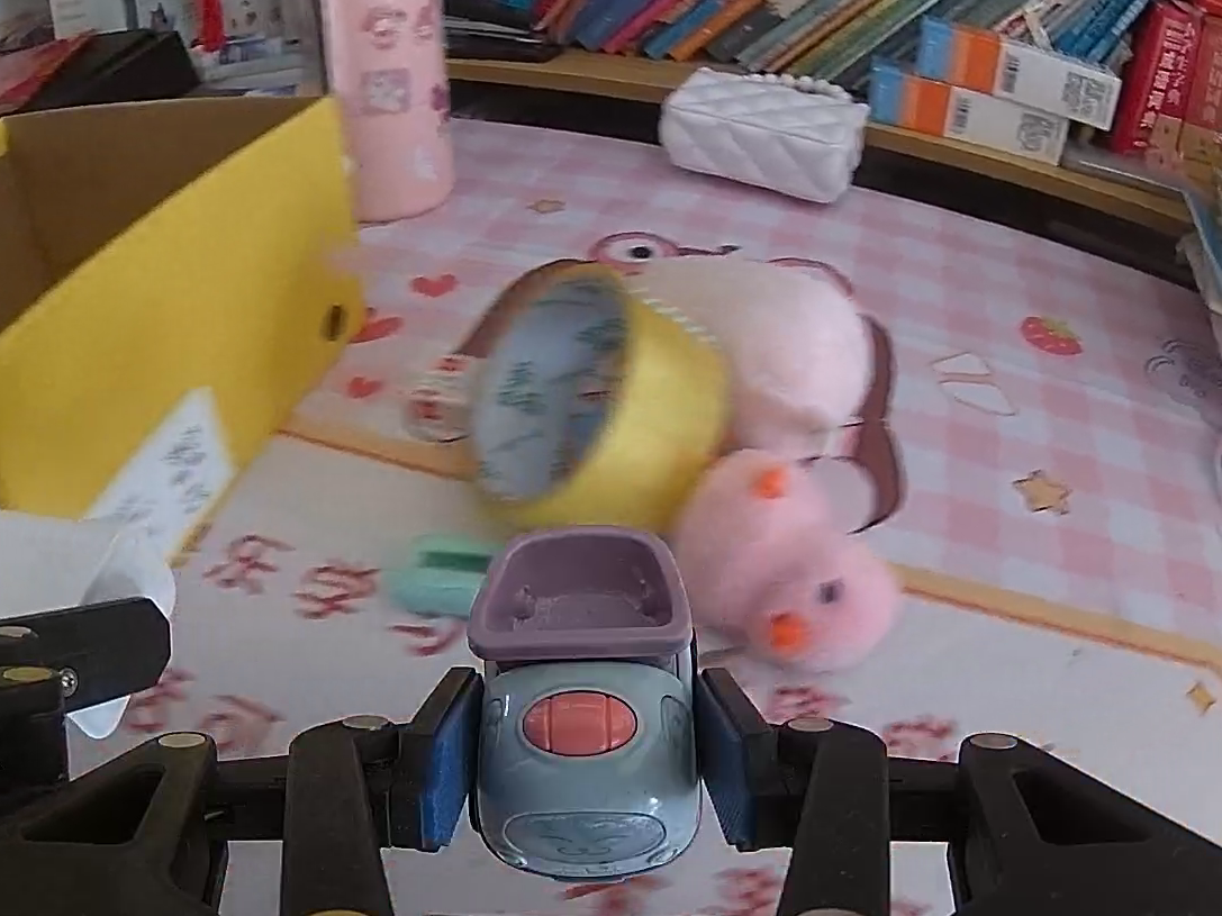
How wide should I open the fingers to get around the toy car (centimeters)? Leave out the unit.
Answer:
3.0
